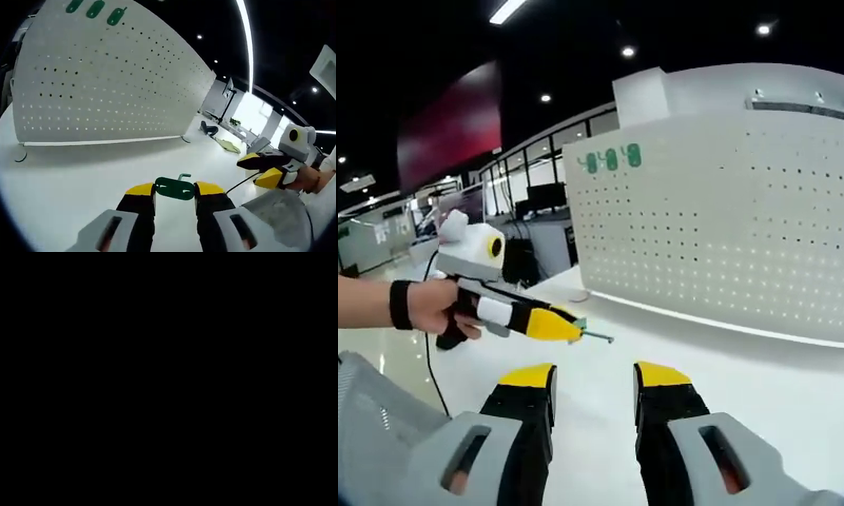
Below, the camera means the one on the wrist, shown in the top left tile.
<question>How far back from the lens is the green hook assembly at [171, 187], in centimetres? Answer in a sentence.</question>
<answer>The green hook assembly at [171, 187] has a depth from the camera of 10.7 centimetres.</answer>
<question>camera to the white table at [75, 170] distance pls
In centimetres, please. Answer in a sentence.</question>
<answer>Seen from the camera, the white table at [75, 170] lies at a depth of 17.7 centimetres.</answer>
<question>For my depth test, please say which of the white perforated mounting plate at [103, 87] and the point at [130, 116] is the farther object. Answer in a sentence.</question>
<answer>Of the white perforated mounting plate at [103, 87] and the point at [130, 116], the one farther from the camera is the point at [130, 116].</answer>
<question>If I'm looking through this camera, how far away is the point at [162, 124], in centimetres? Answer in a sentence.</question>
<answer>The distance from the camera to the point at [162, 124] is 45.7 centimetres.</answer>
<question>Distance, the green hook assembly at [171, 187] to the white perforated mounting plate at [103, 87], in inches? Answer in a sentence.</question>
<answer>As the crow flies, the green hook assembly at [171, 187] to the white perforated mounting plate at [103, 87] is 9.5 inches.</answer>
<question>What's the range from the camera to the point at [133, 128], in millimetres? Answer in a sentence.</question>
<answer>The range from the camera to the point at [133, 128] is 362 millimetres.</answer>
